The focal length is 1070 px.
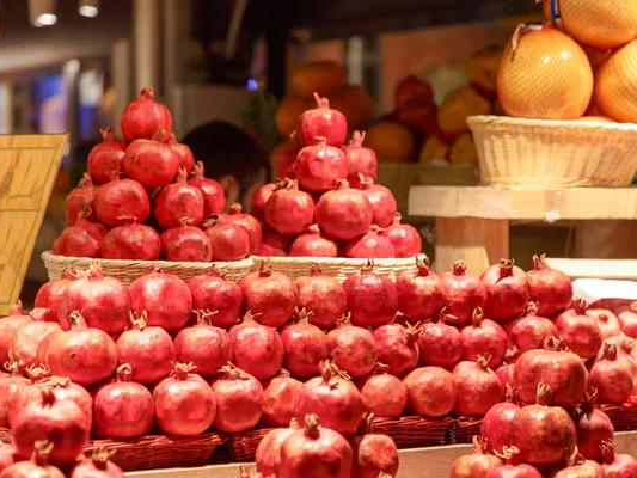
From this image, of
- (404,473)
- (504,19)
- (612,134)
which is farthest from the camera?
(504,19)

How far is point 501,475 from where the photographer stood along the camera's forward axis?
81.7 inches

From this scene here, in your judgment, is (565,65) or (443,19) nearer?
(565,65)

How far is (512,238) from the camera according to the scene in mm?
4274

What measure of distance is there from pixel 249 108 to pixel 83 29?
1.05 meters

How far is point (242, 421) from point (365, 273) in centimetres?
56

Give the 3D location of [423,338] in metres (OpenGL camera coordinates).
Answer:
(0.25, -0.24, -2.58)

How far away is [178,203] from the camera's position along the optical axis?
9.10ft

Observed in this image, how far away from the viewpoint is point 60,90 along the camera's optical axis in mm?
6281

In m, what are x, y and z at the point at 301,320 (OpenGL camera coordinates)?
(-0.04, -0.19, -2.53)

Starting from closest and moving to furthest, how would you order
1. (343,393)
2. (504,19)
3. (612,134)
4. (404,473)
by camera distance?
(343,393), (404,473), (612,134), (504,19)

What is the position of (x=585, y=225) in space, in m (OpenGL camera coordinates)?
(0.99, 0.05, -4.00)

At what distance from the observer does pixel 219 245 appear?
2816 millimetres

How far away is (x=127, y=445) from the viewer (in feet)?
7.25

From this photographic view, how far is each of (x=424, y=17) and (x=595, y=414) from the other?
3.65 m

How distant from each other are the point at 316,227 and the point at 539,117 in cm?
92

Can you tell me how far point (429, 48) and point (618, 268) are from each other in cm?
283

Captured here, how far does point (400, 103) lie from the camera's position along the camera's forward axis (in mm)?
4735

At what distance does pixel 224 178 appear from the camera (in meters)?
4.60

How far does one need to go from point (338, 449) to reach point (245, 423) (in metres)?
0.50

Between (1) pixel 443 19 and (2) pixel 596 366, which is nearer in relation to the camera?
(2) pixel 596 366

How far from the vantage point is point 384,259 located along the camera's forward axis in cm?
296
